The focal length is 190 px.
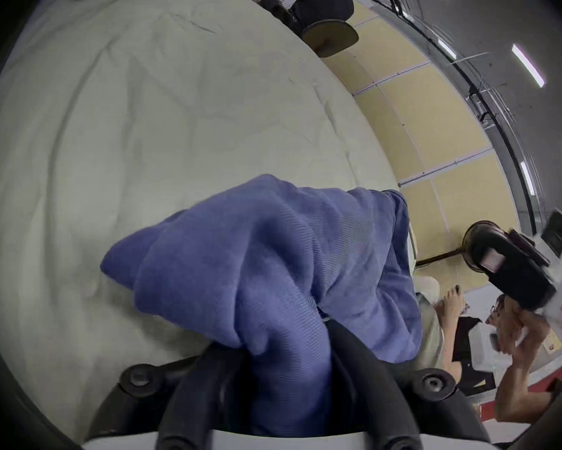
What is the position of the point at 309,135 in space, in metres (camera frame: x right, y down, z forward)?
(0.033, -0.105, 0.204)

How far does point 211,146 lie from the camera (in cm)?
10.3

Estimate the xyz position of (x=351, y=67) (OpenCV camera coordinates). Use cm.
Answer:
(71.3, -163.5, 141.4)

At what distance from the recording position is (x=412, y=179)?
1210mm

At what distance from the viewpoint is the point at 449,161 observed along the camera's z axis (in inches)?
39.31

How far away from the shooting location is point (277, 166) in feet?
0.46

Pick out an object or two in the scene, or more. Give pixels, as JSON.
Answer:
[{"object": "blue cloth", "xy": [282, 363]}]

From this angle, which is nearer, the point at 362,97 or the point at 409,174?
the point at 409,174

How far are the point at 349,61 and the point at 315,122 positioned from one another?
209.6cm

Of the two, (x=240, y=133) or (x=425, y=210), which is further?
(x=425, y=210)

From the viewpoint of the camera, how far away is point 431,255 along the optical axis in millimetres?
1130

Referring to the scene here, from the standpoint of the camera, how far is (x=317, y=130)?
0.23 meters

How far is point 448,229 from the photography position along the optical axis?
1.04m

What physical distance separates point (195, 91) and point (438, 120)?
5.813 ft

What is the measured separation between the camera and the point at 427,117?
106.5 cm

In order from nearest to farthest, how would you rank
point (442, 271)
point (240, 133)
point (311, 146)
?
point (240, 133) → point (311, 146) → point (442, 271)

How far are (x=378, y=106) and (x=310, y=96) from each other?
5.182ft

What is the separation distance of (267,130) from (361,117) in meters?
0.89
